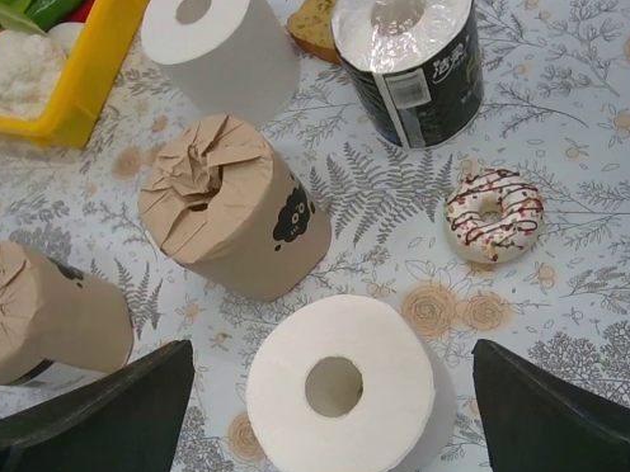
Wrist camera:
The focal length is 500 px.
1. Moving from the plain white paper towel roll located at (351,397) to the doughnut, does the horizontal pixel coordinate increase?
yes
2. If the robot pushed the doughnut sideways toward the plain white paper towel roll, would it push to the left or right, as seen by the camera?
left
